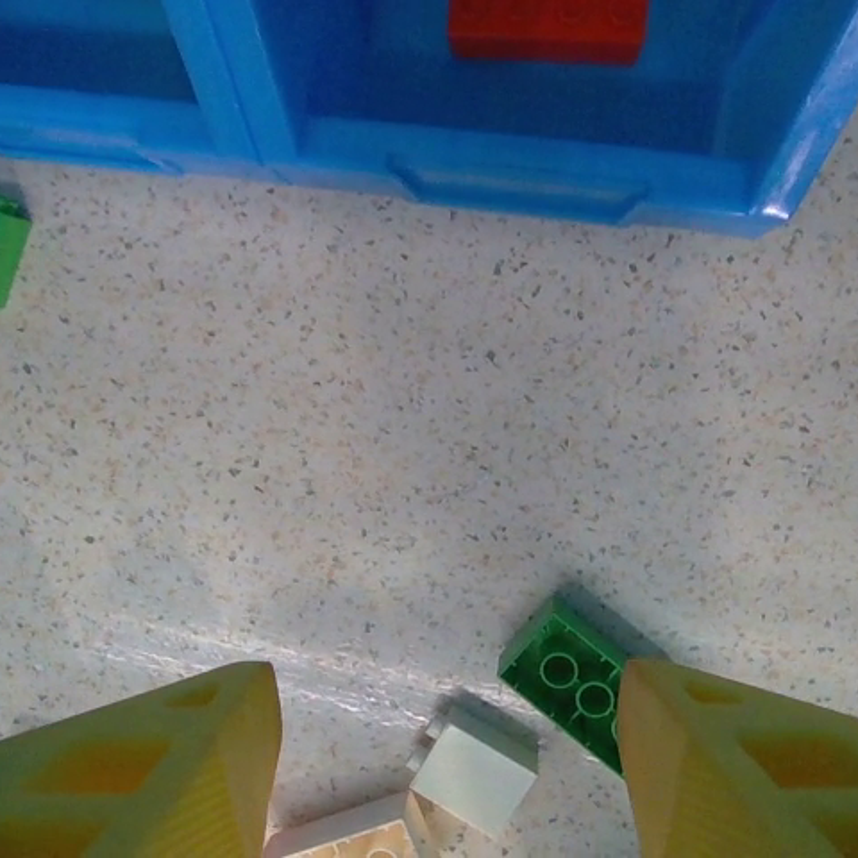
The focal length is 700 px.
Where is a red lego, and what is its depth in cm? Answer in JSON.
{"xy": [560, 31], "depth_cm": 22.3}
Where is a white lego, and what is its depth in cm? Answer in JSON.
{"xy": [476, 773], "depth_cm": 25.9}
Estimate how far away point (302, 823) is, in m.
0.29
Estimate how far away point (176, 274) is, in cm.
27.2
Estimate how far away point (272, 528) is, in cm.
27.7
